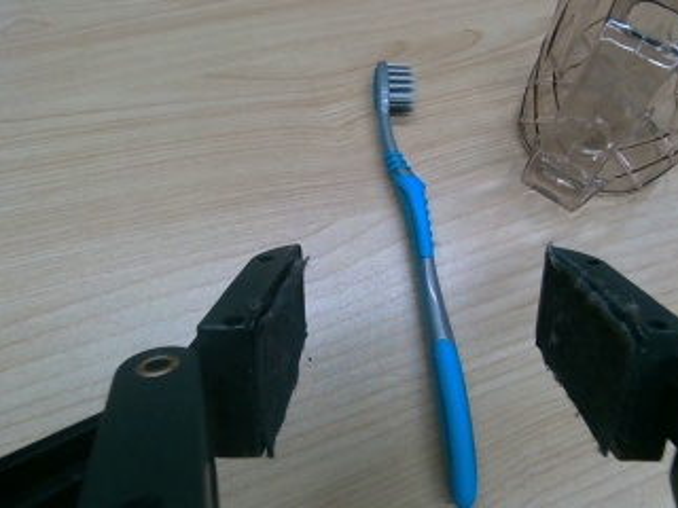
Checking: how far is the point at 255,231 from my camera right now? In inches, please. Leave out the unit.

7.1

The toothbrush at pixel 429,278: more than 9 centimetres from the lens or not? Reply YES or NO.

YES.

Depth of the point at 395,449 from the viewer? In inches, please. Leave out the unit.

5.6

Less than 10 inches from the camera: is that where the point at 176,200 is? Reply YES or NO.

YES.

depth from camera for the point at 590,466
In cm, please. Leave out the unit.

13.8

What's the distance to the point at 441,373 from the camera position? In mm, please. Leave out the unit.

142

